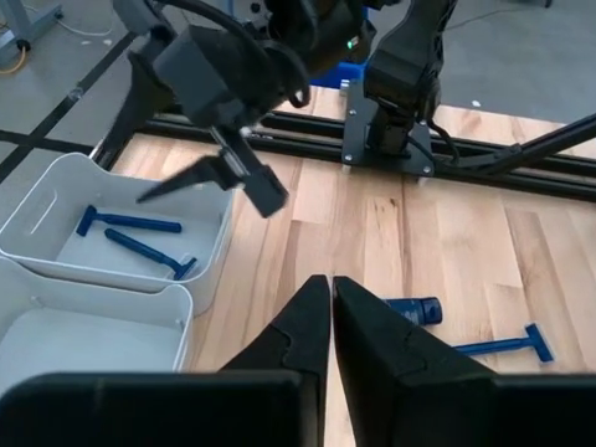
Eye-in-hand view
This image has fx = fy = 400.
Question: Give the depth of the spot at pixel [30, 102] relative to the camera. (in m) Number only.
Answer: 1.872

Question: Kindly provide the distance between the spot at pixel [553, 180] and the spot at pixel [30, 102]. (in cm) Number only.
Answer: 214.5

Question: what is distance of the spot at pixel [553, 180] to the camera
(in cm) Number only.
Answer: 55.9

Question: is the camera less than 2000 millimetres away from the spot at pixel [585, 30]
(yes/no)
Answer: no

